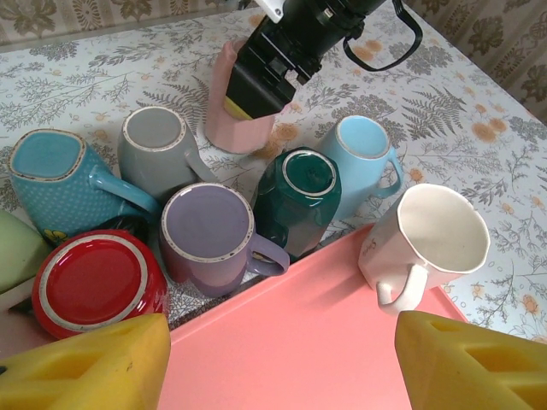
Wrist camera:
Q1. Suppose a caption reads 'the inverted dark green mug at (299, 192) appears on the right side of the inverted lilac mug at (209, 235)'. Is the caption correct?
A1. yes

Q2. If the image were wrongly displayed as its mirror image, which way would one look from the inverted light blue mug at (367, 154) to find the pink faceted ceramic mug at (224, 112), left or right?
A2. right

Q3. Which half of the photo could you skip when looking for the inverted grey mug at (155, 141), right or left?
A3. right

Q4. If the inverted dark green mug at (299, 192) had been mistakenly moved to exactly where the upright cream mug at (432, 235) is, which way would it need to go back in the image, right or left?
A4. left

Q5. If the upright cream mug at (432, 235) and the inverted lilac mug at (209, 235) were packed into a tray keeping their left-to-right order from the photo, which end would the upright cream mug at (432, 235) go in, left or right?
A5. right

Q6. Horizontally speaking, is the inverted grey mug at (155, 141) between the inverted light blue mug at (367, 154) and the left edge of the image?
A6. yes

